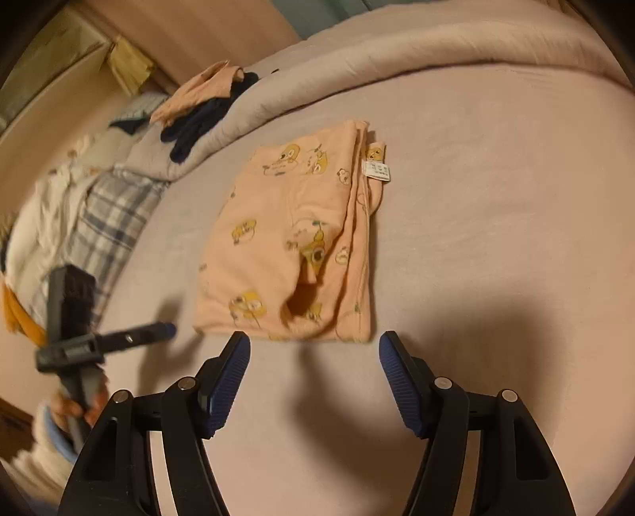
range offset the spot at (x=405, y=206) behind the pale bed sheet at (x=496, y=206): 1.6 inches
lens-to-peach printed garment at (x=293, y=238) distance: 6.1 inches
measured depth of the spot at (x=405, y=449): 3.5 inches
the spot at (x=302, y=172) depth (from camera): 7.8 inches
